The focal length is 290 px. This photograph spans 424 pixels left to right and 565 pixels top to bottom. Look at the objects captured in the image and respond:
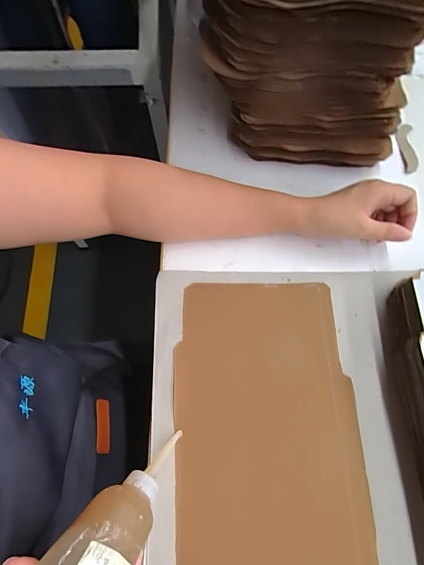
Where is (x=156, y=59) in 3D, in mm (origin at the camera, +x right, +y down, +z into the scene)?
(-98, -388, 653)

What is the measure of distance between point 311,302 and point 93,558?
305mm

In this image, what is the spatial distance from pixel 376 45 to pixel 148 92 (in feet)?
1.623

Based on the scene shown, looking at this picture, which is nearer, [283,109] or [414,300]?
[414,300]

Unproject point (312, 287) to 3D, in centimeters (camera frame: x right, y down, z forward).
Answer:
(12.2, 1.4, 34.5)

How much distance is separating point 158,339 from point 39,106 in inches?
25.48

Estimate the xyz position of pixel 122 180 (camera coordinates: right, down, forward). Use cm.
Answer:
(-8.9, -9.3, 32.9)

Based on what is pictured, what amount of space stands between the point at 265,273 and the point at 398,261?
167 mm

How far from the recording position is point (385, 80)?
0.340 meters

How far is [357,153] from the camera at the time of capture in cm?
40.0

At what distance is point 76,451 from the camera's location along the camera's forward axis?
0.291 m

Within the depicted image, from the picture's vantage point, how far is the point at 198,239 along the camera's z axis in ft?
1.201

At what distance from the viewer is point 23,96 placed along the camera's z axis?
706mm

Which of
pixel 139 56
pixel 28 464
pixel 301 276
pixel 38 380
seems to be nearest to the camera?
pixel 28 464

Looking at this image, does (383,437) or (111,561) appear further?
(383,437)

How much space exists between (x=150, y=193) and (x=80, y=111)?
1.707 feet

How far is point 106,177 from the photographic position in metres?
0.325

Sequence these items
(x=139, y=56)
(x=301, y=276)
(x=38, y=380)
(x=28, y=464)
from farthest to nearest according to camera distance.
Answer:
(x=139, y=56)
(x=301, y=276)
(x=38, y=380)
(x=28, y=464)

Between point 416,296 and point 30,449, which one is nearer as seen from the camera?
point 30,449

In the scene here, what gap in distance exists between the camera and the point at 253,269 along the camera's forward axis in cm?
36.1

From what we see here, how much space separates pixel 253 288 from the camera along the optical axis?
34.7 centimetres

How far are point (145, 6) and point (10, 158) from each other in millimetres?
656

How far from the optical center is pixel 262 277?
0.355 metres
